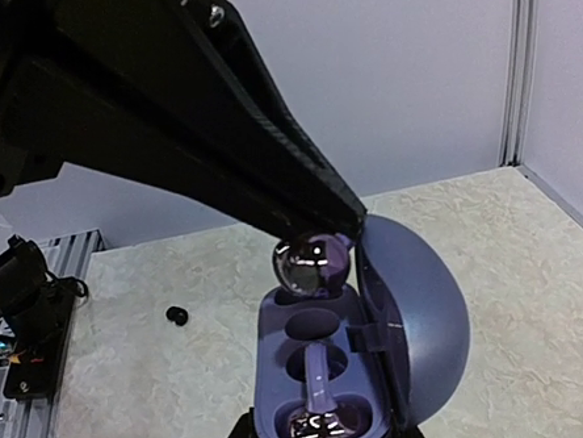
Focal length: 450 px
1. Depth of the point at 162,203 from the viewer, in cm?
Approximately 68.9 cm.
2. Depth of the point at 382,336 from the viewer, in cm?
Approximately 8.6 cm.
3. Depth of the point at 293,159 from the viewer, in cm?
Approximately 8.4 cm.
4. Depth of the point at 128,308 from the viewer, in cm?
Approximately 53.5 cm.
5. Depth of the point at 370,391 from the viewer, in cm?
Approximately 8.2 cm.
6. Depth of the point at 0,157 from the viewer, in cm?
Approximately 8.7 cm.
